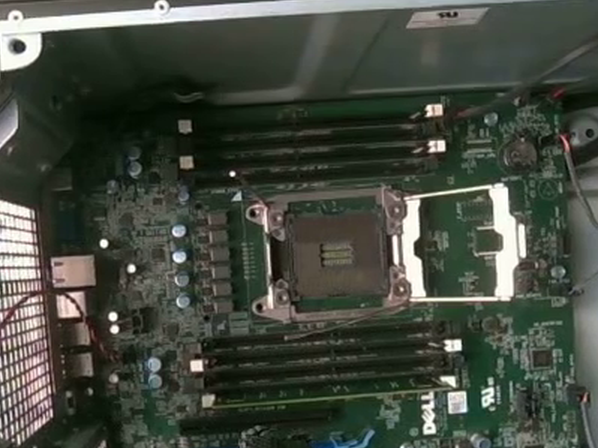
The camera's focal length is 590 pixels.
range to point <140, 183>:
34.6 cm
range to point <594, 354>:
38.6 cm
point <234, 12> z-depth:
20.8 cm
point <206, 444> depth from viewpoint:
33.9 cm
direct distance point <594, 354>–point <98, 351>:
30.9 cm
